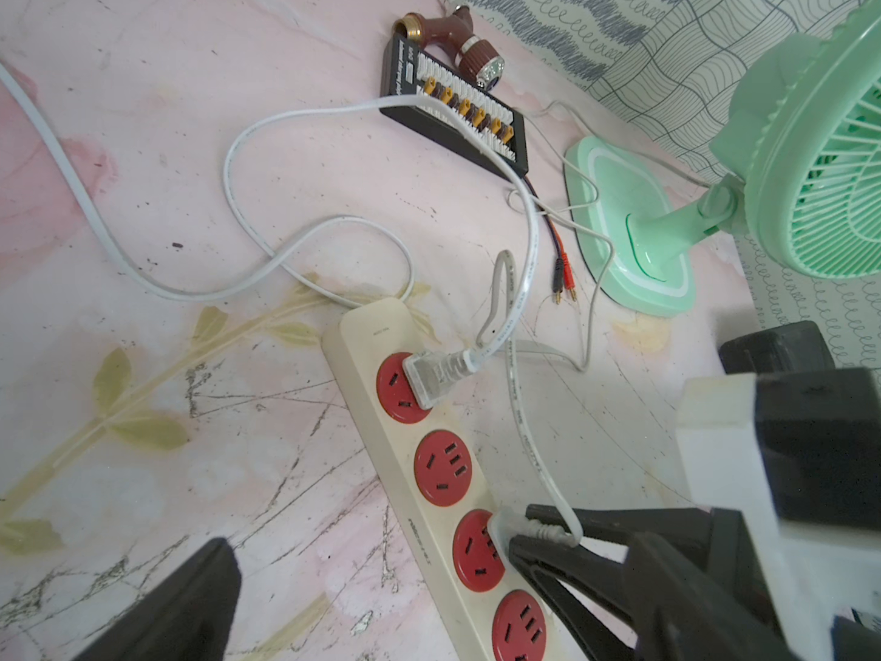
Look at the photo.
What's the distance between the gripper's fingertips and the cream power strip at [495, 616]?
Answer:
~6.0 inches
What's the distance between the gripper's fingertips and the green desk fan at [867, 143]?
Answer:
~14.1 inches
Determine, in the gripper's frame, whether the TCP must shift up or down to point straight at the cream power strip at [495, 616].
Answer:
down
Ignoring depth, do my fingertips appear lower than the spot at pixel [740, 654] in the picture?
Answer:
no
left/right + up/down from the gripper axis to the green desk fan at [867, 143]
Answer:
right: 10.9 inches and up: 2.7 inches
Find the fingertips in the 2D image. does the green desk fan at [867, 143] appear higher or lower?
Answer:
higher
